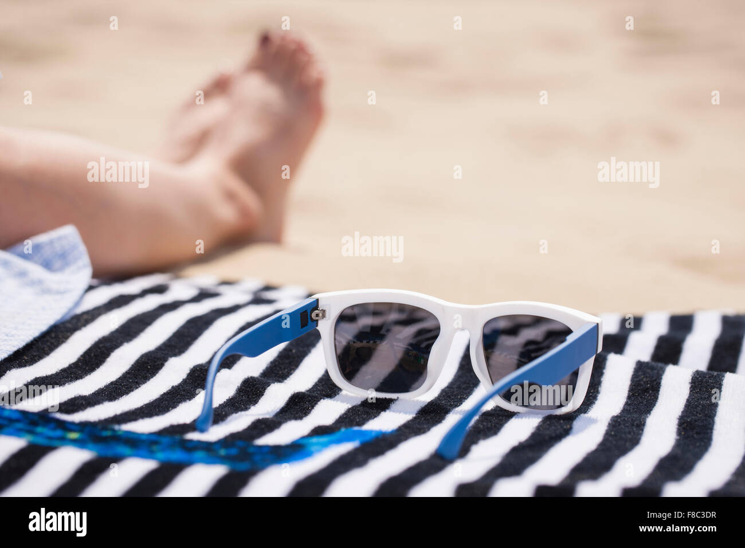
the dark tinted lens seen at <385, 345> depth from viewpoint (m) = 0.436
more distant of the white sunglasses frame / the point at <215, 471> = white sunglasses frame
distance from camera to the sunglasses (m) = 0.433
